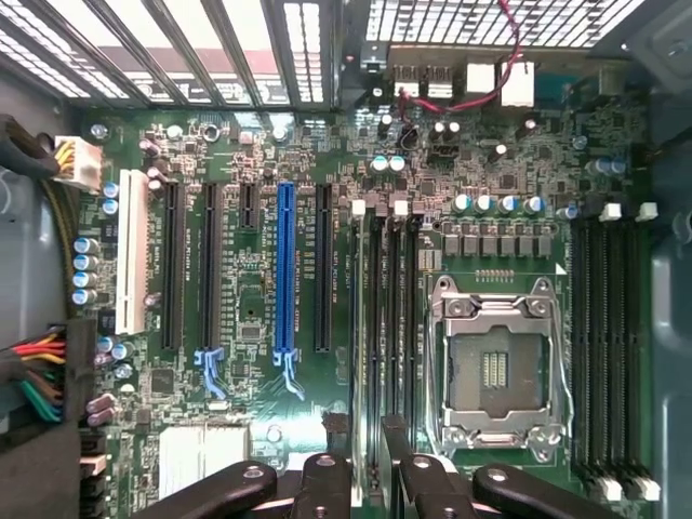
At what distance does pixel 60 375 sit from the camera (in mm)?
209

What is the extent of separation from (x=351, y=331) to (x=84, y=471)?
15.7cm

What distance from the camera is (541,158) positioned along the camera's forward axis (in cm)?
24.4

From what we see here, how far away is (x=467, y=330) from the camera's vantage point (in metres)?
0.231

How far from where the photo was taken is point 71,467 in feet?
0.662

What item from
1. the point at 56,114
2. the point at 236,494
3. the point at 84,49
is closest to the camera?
the point at 236,494

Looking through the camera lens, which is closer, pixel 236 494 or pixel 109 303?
pixel 236 494

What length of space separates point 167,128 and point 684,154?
11.04 inches

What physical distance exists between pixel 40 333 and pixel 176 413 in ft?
0.263

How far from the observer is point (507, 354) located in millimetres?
237

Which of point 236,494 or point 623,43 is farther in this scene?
point 623,43

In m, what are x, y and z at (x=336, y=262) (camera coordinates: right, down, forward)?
(-0.005, -0.001, 0.239)

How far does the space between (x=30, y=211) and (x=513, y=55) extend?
9.84 inches

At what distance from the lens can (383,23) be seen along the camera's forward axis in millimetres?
190

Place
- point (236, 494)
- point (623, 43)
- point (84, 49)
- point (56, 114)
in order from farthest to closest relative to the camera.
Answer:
1. point (56, 114)
2. point (623, 43)
3. point (84, 49)
4. point (236, 494)

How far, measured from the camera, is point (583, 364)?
23.5 centimetres

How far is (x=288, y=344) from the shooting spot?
227 millimetres

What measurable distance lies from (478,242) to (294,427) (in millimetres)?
146

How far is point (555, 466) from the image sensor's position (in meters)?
0.238

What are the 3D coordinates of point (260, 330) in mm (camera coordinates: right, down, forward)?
(-47, 37, 236)

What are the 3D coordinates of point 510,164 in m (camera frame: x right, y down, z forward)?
(0.095, -0.057, 0.243)

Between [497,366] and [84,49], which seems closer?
[84,49]

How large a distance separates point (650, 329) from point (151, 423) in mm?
287
